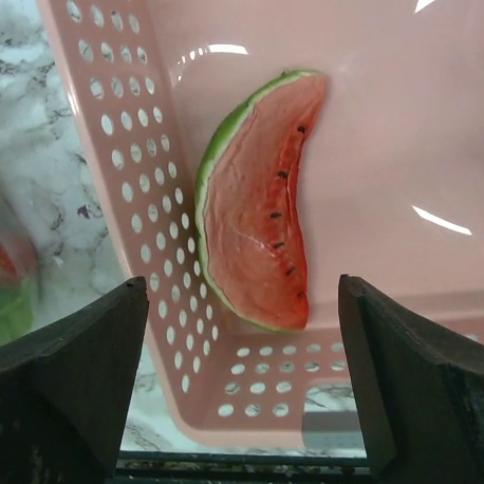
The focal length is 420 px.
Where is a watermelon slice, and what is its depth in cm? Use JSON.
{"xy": [252, 246], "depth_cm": 22.7}
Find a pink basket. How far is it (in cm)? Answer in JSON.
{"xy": [446, 192], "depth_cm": 22.4}
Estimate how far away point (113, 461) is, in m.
0.114
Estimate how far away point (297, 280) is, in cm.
24.2
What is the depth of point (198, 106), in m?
0.231
